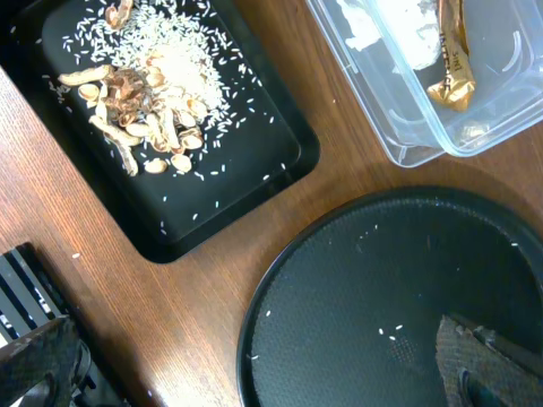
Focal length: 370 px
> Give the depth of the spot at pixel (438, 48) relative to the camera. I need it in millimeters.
The depth is 335 millimeters.
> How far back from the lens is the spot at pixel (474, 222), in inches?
That's 15.3 inches.
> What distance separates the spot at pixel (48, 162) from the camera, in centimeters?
34.1 centimeters or so.
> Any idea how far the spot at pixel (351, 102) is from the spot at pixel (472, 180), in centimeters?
roughly 15.3 centimeters
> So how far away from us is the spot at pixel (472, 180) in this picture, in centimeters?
Roughly 38.6 centimeters.
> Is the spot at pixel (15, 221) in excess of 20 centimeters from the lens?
yes
